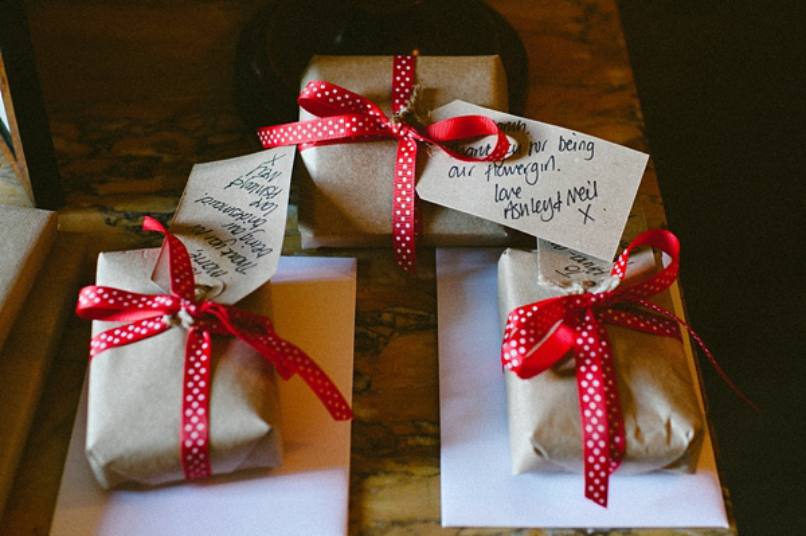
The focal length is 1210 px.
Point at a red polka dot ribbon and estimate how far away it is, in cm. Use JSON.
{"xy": [593, 351], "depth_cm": 48.9}
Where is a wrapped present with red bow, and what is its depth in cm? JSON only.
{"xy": [598, 372], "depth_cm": 48.4}
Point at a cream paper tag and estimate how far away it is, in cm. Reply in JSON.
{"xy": [540, 182], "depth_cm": 53.4}
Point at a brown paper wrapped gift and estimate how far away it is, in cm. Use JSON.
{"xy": [159, 390], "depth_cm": 47.6}
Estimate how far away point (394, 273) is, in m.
0.569
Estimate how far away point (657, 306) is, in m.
0.511
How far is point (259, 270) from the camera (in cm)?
50.6
